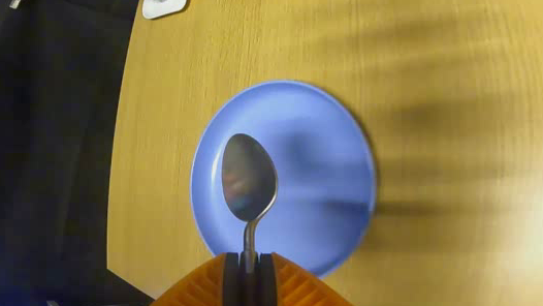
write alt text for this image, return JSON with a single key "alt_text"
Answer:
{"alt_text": "Wrist camera view of a spoon held by an orange gripper above a blue plate on a wooden table"}
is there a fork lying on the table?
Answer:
No, there's no fork on the table.
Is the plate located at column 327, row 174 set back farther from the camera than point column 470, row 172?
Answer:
Yes
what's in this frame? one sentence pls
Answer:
A gripper with orange fingers is holding a metal spoon over a round blue plate on a light wooden table.
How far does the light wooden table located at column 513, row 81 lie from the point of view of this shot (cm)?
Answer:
Around 20 cm
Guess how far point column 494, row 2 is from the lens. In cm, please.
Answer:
Around 21 cm
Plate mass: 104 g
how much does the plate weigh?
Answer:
The plate weighs 104 g.
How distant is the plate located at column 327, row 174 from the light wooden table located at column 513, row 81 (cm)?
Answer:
Around 18 cm
